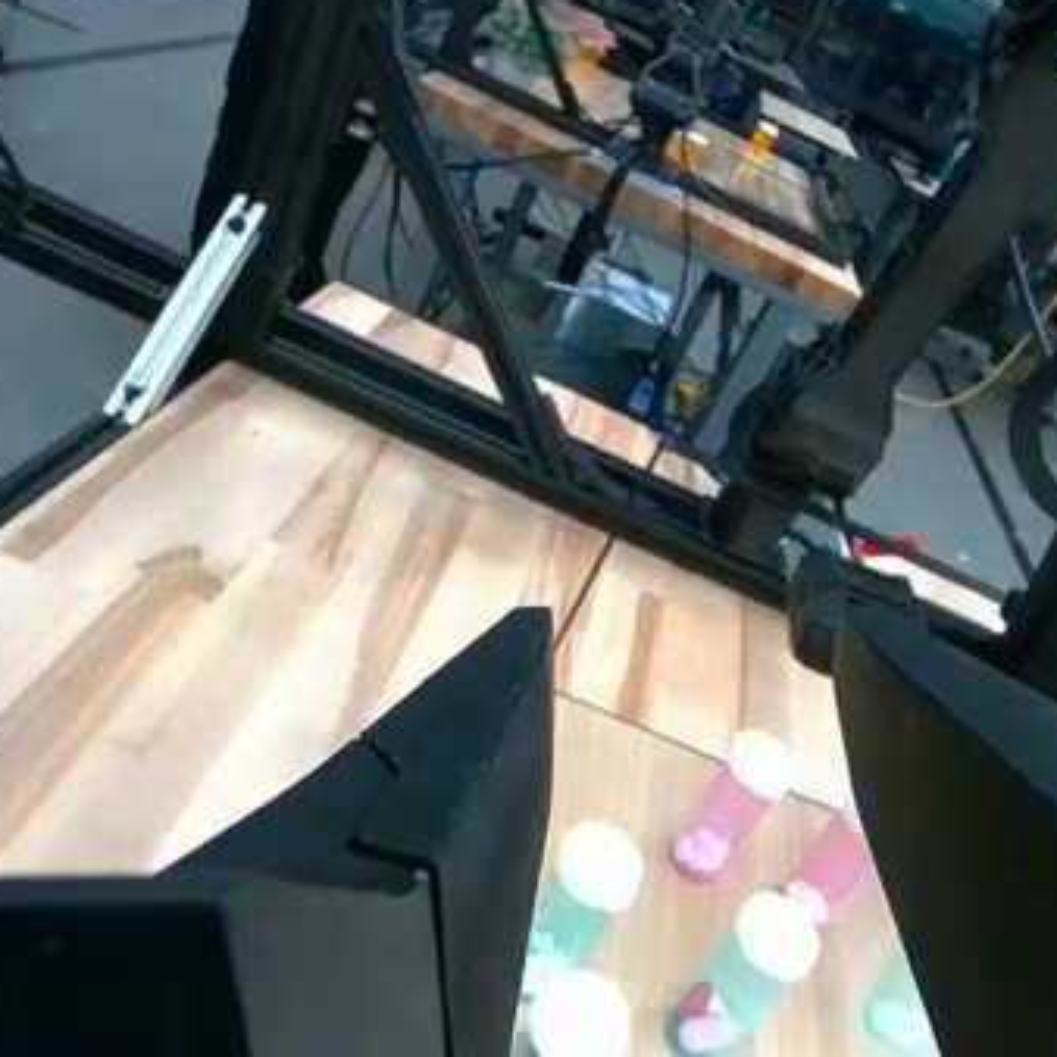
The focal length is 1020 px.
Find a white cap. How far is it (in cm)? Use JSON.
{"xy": [598, 849], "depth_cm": 30.8}
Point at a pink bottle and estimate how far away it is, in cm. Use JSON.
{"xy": [748, 786], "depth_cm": 37.5}
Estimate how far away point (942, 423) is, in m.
4.086
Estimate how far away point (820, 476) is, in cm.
64.4
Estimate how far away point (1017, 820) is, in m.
0.073
